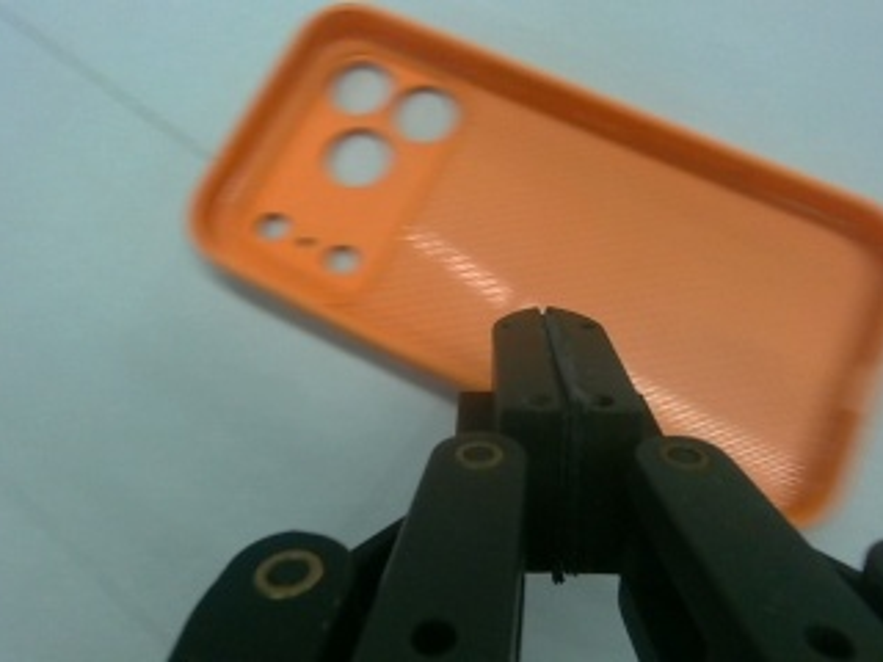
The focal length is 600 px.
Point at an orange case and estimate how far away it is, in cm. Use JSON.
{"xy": [575, 208], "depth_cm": 14.5}
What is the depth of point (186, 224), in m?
0.15
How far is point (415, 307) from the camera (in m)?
0.14
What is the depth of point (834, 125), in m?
0.14
